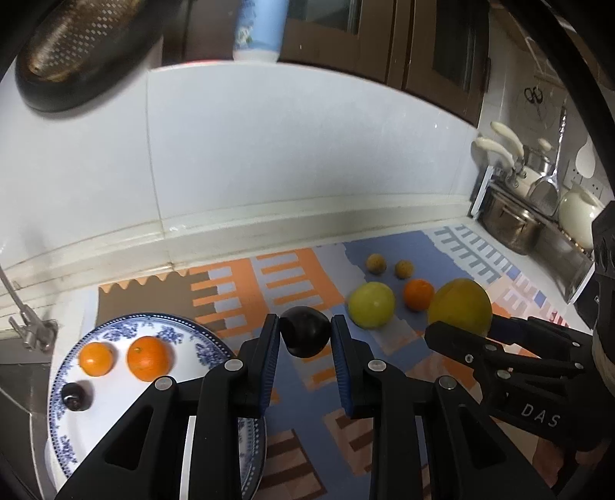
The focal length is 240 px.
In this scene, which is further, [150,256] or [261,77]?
[150,256]

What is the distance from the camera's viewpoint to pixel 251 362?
0.078 metres

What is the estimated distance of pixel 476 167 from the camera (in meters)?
0.462

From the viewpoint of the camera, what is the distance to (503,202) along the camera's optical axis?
1.347 feet

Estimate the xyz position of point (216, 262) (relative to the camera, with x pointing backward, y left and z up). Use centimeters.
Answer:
(-28.9, 11.2, -0.2)

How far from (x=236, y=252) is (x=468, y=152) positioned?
1.812ft

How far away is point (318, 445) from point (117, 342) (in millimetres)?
204

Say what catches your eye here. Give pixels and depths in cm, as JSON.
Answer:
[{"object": "patterned mat", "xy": [300, 404], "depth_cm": 16.5}, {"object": "blue-white plate", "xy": [185, 327], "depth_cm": 19.5}]

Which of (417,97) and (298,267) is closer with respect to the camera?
(298,267)

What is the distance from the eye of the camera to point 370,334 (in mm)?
228

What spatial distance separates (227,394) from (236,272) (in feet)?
0.741

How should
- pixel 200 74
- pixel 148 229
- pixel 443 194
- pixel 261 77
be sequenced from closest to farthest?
1. pixel 200 74
2. pixel 261 77
3. pixel 148 229
4. pixel 443 194

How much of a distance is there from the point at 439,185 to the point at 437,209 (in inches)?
2.15

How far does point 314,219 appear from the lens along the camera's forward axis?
0.338 metres

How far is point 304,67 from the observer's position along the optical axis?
20.8 cm

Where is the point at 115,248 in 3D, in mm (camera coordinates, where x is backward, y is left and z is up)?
(-229, 239, 16)

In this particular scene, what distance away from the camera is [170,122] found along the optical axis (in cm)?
18.8

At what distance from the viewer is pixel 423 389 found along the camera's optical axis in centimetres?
6.2
